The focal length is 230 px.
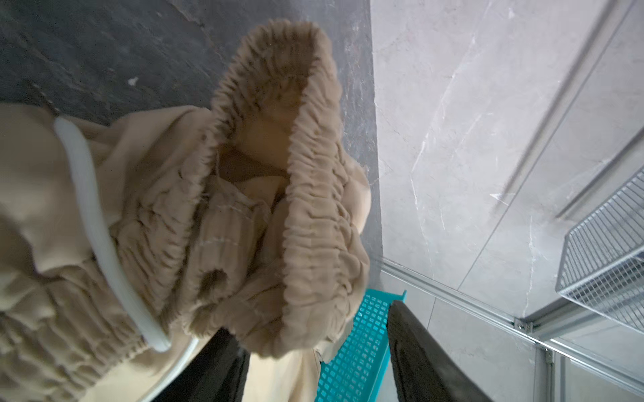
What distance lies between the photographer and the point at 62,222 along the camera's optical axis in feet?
0.236

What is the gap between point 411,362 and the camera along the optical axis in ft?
0.245

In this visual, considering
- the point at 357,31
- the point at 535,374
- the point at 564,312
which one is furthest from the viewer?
the point at 535,374

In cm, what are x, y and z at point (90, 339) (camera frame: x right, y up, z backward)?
(-7.9, -4.7, -7.7)

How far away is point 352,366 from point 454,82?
474mm

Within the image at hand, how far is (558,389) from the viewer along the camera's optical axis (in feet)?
1.742

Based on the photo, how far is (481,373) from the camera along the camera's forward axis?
23.57 inches

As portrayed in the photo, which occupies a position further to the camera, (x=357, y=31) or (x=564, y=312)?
(x=564, y=312)

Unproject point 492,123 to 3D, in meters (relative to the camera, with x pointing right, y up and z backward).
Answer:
(0.232, 0.087, -0.306)

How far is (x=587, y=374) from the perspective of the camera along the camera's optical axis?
1.795 ft

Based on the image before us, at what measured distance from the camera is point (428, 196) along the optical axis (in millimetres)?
464

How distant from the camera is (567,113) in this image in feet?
0.847

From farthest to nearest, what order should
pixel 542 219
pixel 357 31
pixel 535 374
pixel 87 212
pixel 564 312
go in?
1. pixel 535 374
2. pixel 564 312
3. pixel 542 219
4. pixel 357 31
5. pixel 87 212

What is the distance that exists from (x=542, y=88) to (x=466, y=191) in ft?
0.611

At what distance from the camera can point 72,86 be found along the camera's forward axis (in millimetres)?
89

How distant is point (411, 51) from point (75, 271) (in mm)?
355

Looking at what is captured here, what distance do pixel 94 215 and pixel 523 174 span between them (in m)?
0.455

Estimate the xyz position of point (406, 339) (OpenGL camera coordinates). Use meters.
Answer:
(0.029, -0.048, -0.078)

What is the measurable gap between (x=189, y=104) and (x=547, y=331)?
82.4 cm

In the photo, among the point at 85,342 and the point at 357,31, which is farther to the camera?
the point at 357,31

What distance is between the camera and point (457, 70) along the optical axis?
28.3 cm

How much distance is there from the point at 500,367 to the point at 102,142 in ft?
2.892

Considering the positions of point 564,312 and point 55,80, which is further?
point 564,312
